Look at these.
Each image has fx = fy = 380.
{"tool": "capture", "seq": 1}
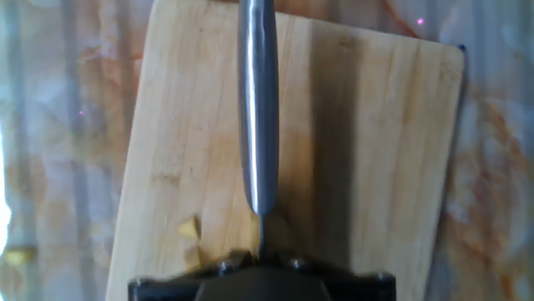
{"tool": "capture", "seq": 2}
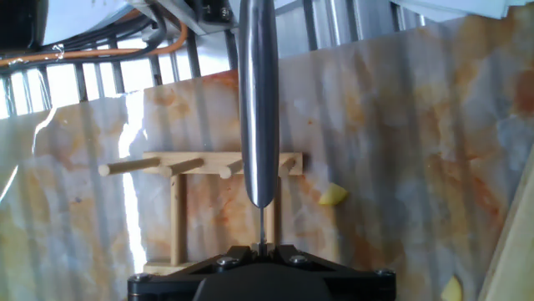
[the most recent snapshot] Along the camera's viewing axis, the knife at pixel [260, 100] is 14.9 cm out.
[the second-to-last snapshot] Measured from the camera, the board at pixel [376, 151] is 28.4 cm away.
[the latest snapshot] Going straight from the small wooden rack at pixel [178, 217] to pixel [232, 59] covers 16.6 cm.
